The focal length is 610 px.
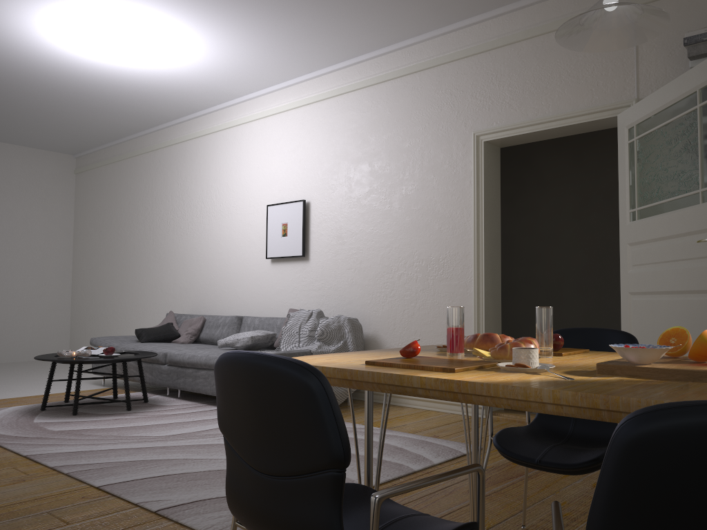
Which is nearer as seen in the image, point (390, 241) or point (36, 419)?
point (36, 419)

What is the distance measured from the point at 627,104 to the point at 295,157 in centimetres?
337

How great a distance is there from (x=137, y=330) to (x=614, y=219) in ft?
18.8

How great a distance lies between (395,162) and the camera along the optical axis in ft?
17.9

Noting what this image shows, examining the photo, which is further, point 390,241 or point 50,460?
point 390,241

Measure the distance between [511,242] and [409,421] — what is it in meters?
4.39

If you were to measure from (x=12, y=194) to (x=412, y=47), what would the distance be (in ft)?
22.4

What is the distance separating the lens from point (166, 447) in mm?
3700

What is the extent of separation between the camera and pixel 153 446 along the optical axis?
3732mm

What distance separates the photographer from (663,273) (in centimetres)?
357

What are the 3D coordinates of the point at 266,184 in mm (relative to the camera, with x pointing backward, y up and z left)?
(-6630, 879, 1212)

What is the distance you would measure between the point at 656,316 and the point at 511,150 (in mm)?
5210

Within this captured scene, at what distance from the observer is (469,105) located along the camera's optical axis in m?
4.99

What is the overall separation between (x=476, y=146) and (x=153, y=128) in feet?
16.5

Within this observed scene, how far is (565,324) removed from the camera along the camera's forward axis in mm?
7871

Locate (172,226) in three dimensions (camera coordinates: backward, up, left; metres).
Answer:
(-7.81, 0.50, 2.63)

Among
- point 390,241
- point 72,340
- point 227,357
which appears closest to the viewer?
point 227,357

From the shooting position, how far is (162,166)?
803 cm

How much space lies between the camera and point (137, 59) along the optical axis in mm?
5838

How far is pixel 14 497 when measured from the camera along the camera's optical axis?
2776mm

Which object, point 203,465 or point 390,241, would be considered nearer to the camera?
point 203,465

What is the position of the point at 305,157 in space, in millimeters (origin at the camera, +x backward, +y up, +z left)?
(-6239, 1102, 740)

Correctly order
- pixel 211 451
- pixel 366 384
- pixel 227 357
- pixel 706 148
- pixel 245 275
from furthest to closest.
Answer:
pixel 245 275, pixel 211 451, pixel 706 148, pixel 366 384, pixel 227 357
